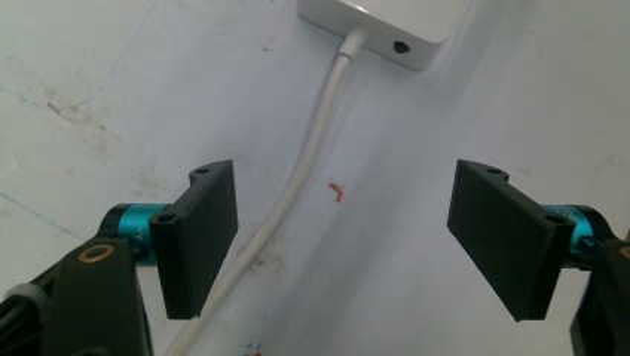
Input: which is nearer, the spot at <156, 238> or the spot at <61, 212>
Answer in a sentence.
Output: The spot at <156, 238> is the nearer one.
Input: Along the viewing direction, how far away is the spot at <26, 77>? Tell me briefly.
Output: Roughly 19.3 cm from the viewpoint.
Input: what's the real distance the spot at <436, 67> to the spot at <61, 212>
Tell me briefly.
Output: ~22.9 cm
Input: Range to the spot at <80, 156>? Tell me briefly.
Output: 18.5 cm, roughly.
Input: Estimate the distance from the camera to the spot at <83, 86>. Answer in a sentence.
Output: The depth is 19.1 cm.
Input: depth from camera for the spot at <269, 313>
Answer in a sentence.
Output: The camera is 17.0 cm from the spot at <269, 313>.
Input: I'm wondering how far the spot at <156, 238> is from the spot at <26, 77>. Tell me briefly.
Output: 19.8 cm or so.
